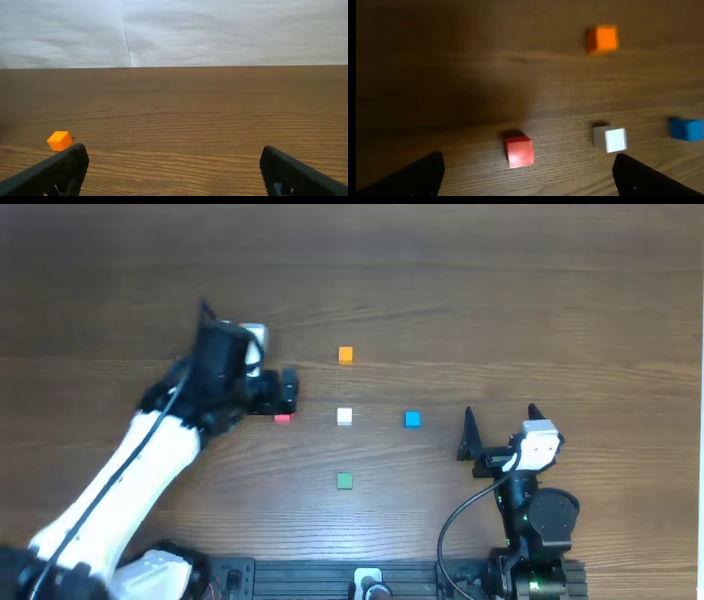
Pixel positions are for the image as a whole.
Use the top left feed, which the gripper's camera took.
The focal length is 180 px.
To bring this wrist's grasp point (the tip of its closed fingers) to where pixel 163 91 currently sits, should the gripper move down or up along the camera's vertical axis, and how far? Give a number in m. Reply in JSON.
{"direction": "up", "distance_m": 0.053}

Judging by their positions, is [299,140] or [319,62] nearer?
[299,140]

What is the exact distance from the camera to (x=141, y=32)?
583 mm

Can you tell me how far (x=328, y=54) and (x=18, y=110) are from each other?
0.92m

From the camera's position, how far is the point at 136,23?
0.57 m

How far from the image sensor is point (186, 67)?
625 millimetres

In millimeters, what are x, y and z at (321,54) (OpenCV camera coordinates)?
(476, -144, 566)

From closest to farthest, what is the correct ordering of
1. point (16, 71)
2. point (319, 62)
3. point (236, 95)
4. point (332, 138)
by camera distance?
point (332, 138), point (236, 95), point (319, 62), point (16, 71)

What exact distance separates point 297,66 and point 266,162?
625mm

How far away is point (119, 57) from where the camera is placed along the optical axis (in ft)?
2.10

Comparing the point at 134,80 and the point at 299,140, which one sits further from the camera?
the point at 134,80

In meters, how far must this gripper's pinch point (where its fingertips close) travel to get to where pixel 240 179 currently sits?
0.21

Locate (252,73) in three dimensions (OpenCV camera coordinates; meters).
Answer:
(0.249, -0.082, 0.557)

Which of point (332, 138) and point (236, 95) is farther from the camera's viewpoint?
point (236, 95)

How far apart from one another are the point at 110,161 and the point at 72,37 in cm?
50.9

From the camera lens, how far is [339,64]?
575 millimetres

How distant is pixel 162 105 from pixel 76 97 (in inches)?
9.97

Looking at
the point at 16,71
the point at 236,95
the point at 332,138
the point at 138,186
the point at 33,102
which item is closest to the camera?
the point at 138,186

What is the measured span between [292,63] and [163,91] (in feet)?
1.46

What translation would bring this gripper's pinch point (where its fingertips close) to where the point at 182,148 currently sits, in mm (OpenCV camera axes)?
(18, 58, 224)

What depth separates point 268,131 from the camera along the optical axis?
34.9cm

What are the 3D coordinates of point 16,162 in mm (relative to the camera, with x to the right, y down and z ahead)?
(-279, 113, 316)

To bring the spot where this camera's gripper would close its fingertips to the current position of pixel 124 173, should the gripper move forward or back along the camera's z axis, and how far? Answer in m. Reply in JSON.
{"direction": "forward", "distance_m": 0.185}

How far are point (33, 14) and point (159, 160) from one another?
2.142 feet

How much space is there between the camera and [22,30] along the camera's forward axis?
2.047 feet

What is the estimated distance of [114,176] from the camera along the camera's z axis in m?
0.28

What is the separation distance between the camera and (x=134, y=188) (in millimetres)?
262
